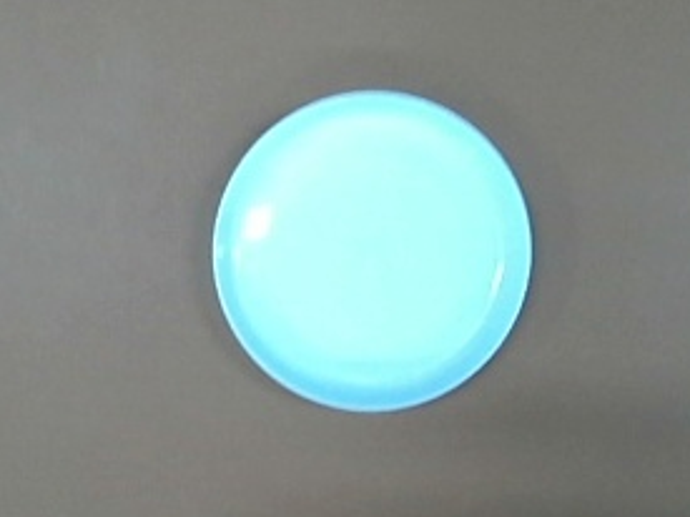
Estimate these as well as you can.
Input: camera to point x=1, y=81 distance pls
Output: 58.4 cm
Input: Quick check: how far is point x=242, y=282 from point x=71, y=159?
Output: 12.9 cm
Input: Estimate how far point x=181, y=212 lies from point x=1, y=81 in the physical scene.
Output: 13.7 cm
